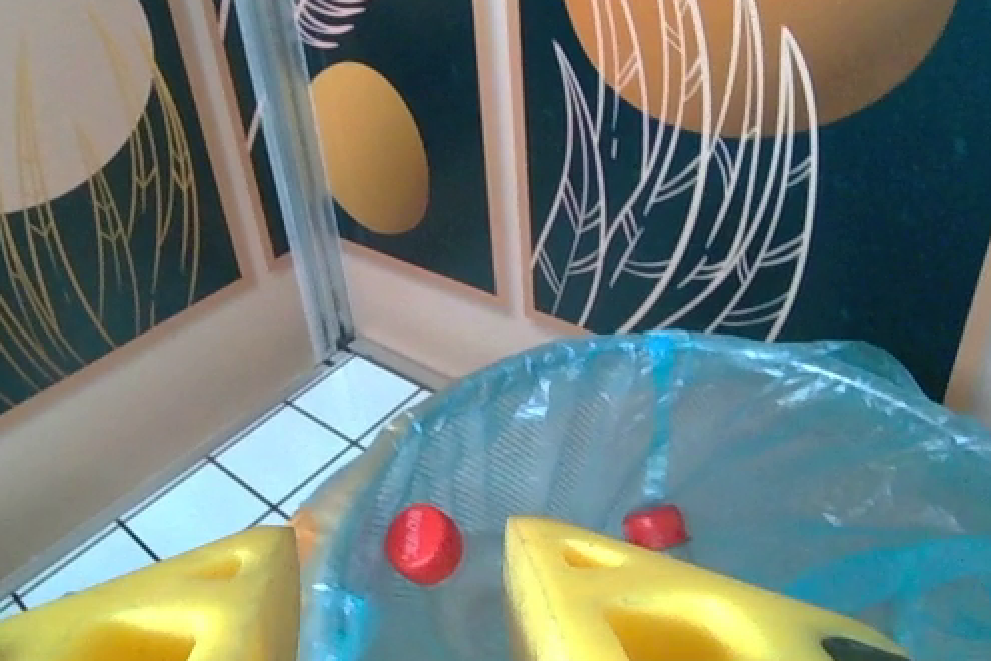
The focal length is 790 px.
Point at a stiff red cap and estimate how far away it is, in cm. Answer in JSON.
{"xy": [423, 541], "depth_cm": 32.0}
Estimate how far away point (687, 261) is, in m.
0.57
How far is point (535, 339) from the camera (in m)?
0.72
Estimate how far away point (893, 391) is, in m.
0.33
